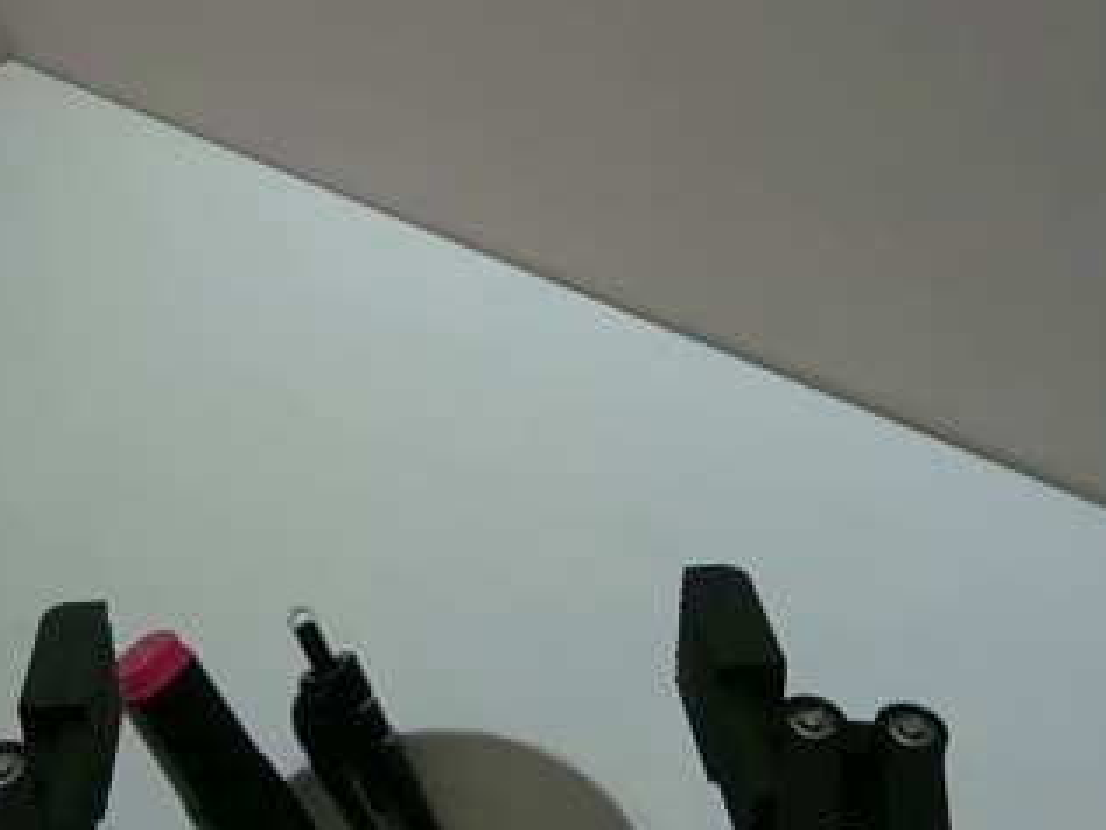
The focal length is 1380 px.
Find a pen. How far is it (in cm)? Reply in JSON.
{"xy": [344, 730], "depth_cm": 24.8}
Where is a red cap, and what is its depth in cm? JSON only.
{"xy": [155, 656], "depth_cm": 24.0}
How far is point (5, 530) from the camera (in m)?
0.519
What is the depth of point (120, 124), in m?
0.772
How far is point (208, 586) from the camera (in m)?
0.470
